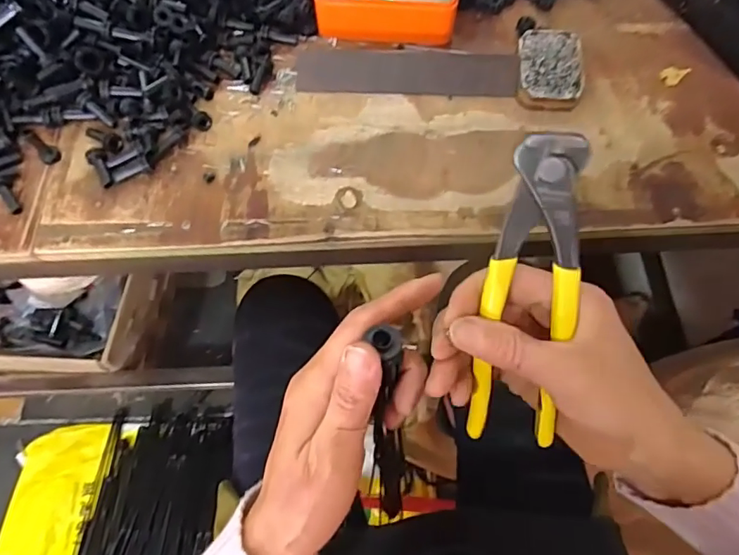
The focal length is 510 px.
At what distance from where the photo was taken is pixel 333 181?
0.47 metres

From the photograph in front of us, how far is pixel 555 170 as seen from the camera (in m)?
0.22

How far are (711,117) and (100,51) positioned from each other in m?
0.58

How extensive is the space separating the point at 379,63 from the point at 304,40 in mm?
93

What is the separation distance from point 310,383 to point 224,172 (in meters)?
0.29

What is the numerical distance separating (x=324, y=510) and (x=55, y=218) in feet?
1.23

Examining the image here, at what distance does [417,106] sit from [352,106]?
0.06m

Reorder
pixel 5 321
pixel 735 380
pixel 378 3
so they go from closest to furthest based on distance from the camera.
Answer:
pixel 378 3 → pixel 735 380 → pixel 5 321

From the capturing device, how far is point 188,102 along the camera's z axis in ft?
1.61

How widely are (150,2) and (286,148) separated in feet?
0.67

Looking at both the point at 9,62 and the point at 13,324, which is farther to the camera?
the point at 13,324

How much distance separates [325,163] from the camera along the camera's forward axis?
479 millimetres

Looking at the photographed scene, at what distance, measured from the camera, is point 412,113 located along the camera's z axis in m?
0.50

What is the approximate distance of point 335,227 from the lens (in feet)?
1.48

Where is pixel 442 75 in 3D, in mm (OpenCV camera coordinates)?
(73, -201, 509)

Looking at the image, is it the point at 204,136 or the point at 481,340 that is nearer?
the point at 481,340

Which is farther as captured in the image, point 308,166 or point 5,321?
point 5,321

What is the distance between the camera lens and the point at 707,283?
0.99 metres

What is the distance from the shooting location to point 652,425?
0.23 meters

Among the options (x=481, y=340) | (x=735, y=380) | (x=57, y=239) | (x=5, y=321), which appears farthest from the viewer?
(x=5, y=321)

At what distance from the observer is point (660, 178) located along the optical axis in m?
0.46

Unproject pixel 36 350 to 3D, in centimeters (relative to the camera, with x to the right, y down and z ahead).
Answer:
(-61.5, 13.5, 94.5)

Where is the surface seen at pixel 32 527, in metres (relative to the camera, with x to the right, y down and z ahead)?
(-0.663, 0.492, 1.003)
